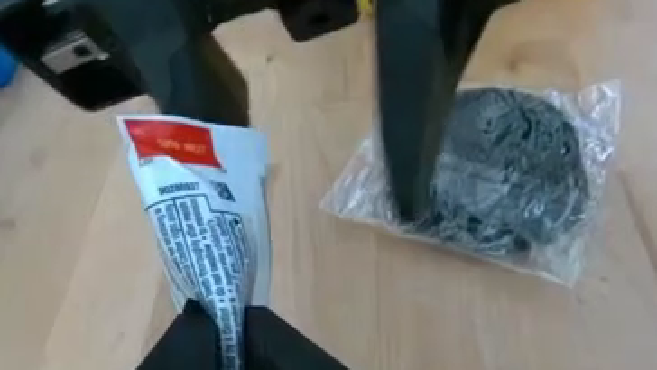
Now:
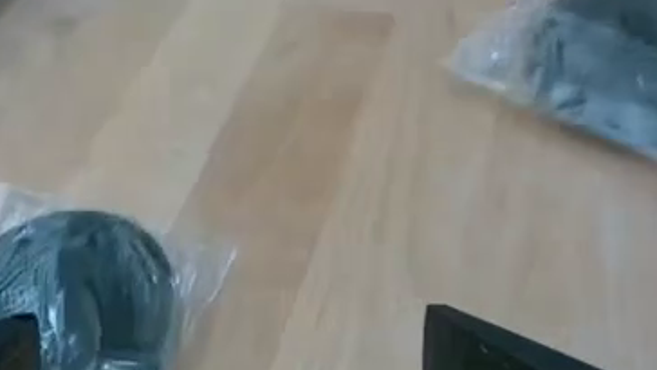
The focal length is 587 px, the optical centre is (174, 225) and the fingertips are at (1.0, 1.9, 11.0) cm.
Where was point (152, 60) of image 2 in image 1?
[83, 249]
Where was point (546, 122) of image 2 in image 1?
[414, 244]
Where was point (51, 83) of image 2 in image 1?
[1, 289]
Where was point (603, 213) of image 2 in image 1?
[471, 321]
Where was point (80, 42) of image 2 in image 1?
[19, 243]
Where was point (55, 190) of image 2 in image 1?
out of view
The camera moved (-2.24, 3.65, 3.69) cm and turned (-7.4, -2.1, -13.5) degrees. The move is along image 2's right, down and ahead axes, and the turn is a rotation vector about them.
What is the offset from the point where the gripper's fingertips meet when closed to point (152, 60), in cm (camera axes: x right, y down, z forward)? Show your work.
In image 1: (83, 249)
Lens distortion: small
With the camera's turn undone = (83, 249) rotated by (7.4, 2.1, 13.5) degrees = (110, 154)
Shift in y = 154 - 60 = 94 px
Pixels from centre = 154 - 225 = -71 px
Depth = (focal length × move down - pixels from centre × move ahead) / shift = (587 × 3.65 - (-71) × 3.69) / 94 = (2142.55 - (-261.99)) / 94 = 2404.54 / 94 = 25.6 cm
Right of the camera = (x - centre x) × depth / focal length = (152 - 174) × 25.6 / 587 = -1.0 cm
Down from the camera = (y - centre y) × depth / focal length = (60 - 225) × 25.6 / 587 = -7.2 cm
From the fingertips = (right, down, depth) - fingertips = (-1.0, -7.2, 25.6) - (1.0, 1.9, 11.0) = (-2.0, -9.1, 14.6) cm
Between the fingers? no
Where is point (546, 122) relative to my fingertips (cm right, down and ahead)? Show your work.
In image 1: (414, 244)
Lens distortion: small
With the camera's turn undone = (414, 244) rotated by (7.4, 2.1, 13.5) degrees = (436, 227)
Shift in x = 436 - 546 = -110 px
Pixels from centre = 436 - 174 = 262 px
Depth = (focal length × move right - pixels from centre × move ahead) / shift = (587 × (-2.24) - 262 × 3.69) / (-110) = (-1314.88 - 966.78) / (-110) = -2281.66 / (-110) = 20.7 cm
Right of the camera ≈ 13.3 cm
Down from the camera ≈ -3.7 cm
From the fingertips = (right, down, depth) - fingertips = (13.3, -3.7, 20.7) - (1.0, 1.9, 11.0) = (12.3, -5.6, 9.7) cm
Between the fingers? no
